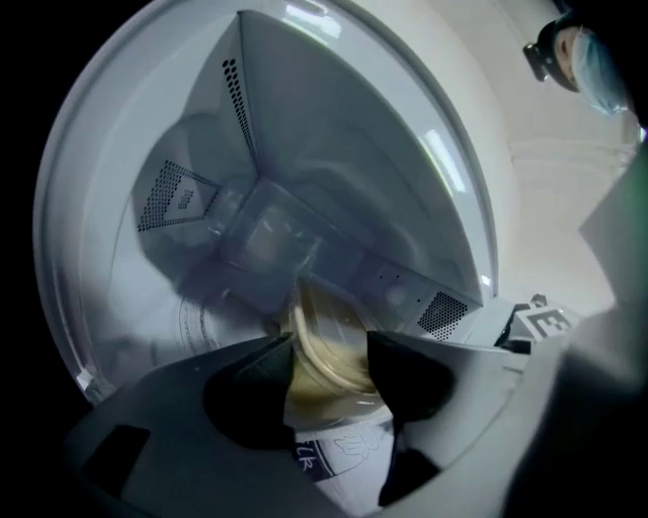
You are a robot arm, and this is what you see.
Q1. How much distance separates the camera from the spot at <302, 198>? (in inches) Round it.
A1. 11 in

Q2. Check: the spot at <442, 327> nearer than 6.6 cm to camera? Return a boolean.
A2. false

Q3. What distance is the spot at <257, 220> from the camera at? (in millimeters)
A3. 277 mm

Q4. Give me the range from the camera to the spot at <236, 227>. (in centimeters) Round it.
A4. 26 cm

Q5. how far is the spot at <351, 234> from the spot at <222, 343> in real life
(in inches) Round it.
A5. 11 in

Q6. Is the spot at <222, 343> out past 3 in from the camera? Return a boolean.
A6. true

